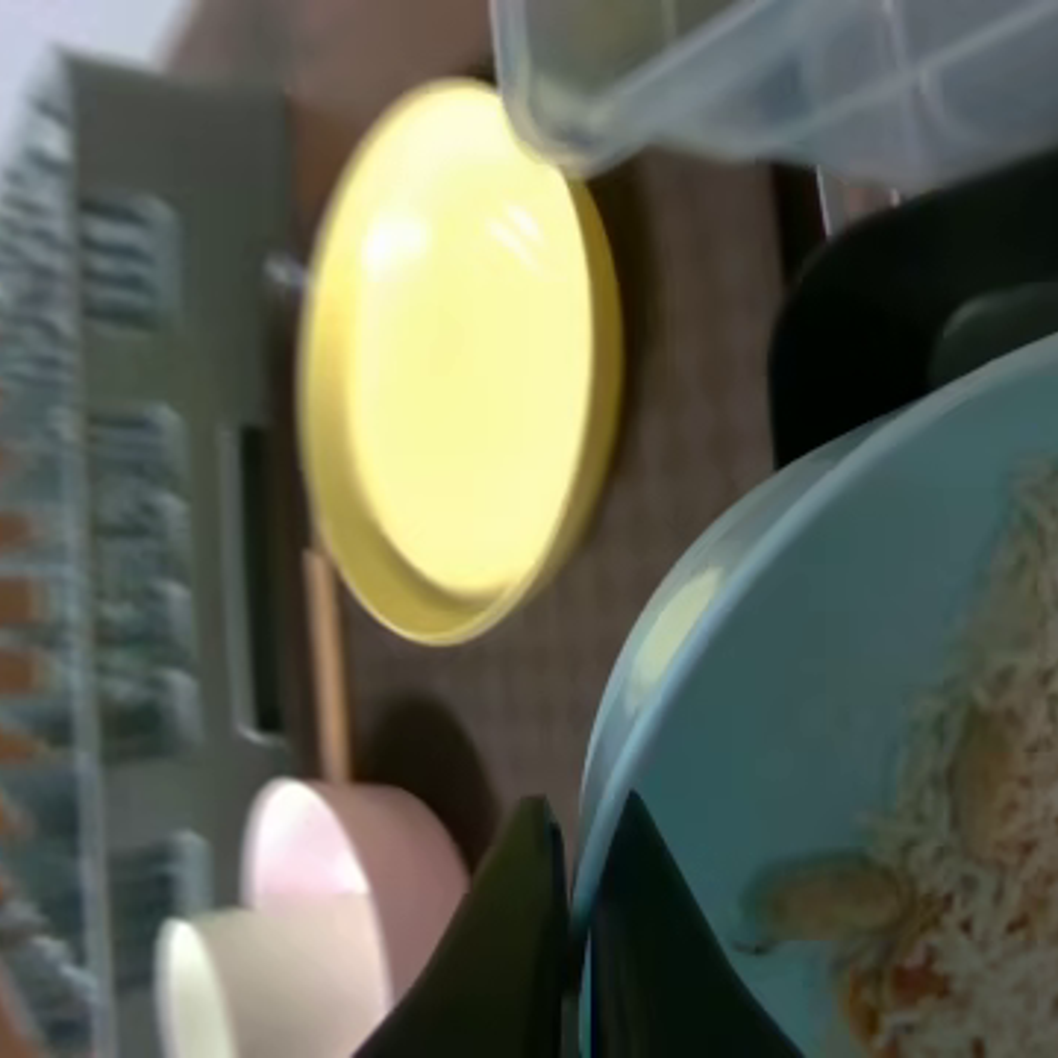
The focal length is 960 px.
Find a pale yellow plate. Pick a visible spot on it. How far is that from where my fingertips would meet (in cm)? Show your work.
Where the fingertips would meet: pixel (556, 875), depth ≈ 9.5 cm
Pale yellow plate: pixel (459, 362), depth ≈ 33.6 cm
Forward = object depth - fingertip depth = 33.6 - 9.5 = 24.1 cm
Right of the fingertips ≈ -3.4 cm
Down from the fingertips ≈ -9.2 cm
Total distance = √(forward² + right² + down²) = √(24.1² + (-3.4)² + (-9.2)²) = 26.0 cm
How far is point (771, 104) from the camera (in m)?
0.138
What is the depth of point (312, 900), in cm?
34.9
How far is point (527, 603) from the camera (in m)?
0.318
